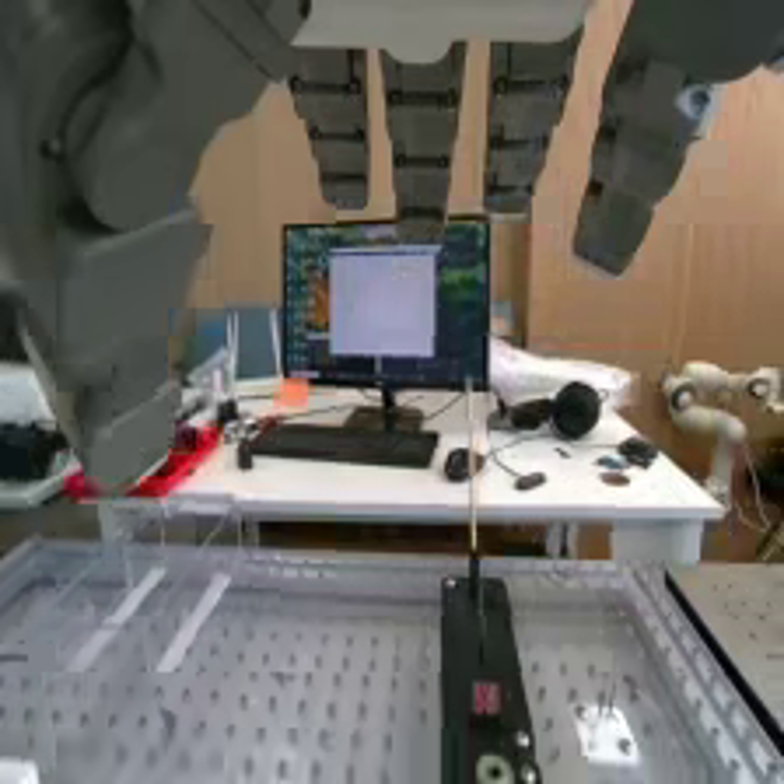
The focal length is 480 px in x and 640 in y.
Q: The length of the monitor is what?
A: About 0.539 m
